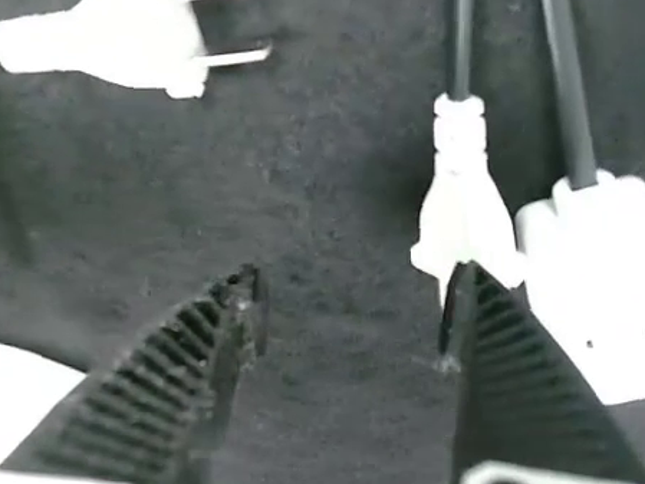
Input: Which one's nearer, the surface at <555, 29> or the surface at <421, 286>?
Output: surface at <555, 29>
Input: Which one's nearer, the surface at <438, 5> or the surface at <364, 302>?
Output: surface at <438, 5>
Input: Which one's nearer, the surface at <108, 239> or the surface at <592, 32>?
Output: surface at <592, 32>
